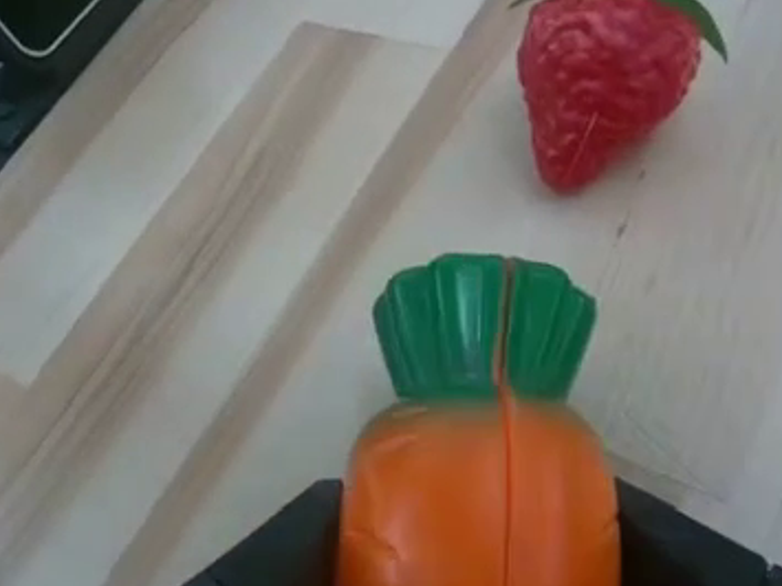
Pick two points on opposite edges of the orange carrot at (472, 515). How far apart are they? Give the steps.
True span: about 3.2 cm
Opposite edges: (343, 512), (614, 520)
Apparent span = sqrt((614 - 343)^2 + (520 - 512)^2) = 271 px
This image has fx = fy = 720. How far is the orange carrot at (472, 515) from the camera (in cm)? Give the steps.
Distance from the camera = focal length * true span / apparent span = 720 * 3.2 / 271 = 8.5 cm
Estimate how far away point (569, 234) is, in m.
0.135
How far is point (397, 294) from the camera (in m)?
0.100
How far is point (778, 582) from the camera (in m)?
0.070
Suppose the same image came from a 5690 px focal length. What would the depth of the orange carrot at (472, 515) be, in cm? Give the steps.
Distance from the camera = focal length * true span / apparent span = 5690 * 3.2 / 271 = 67.2 cm
